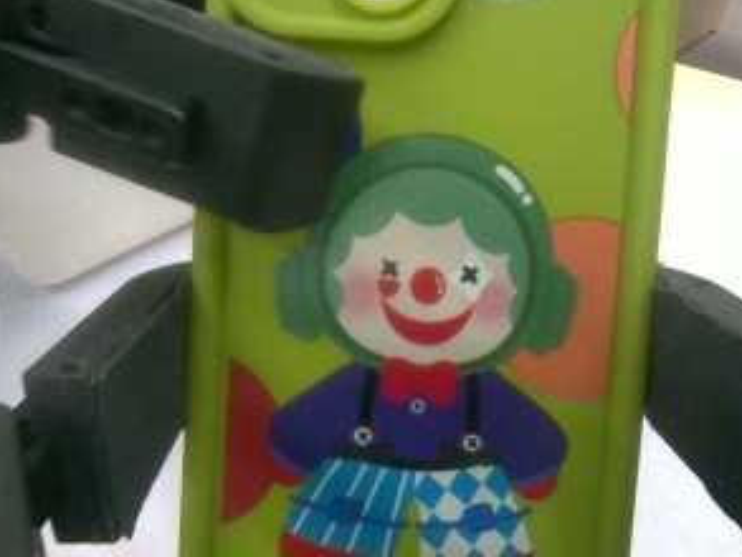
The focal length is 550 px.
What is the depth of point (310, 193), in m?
0.080
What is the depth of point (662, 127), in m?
0.079
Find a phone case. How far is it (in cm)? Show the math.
Pixel: (421, 330)
Edges: (195, 242), (655, 263)
Size in pixels = sqrt((655 - 195)^2 + (263 - 242)^2) = 460 px
Physical size: about 6.7 cm
Depth = focal length * physical size / size in pixels = 550 * 6.7 / 460 = 8.0 cm
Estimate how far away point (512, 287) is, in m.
0.081
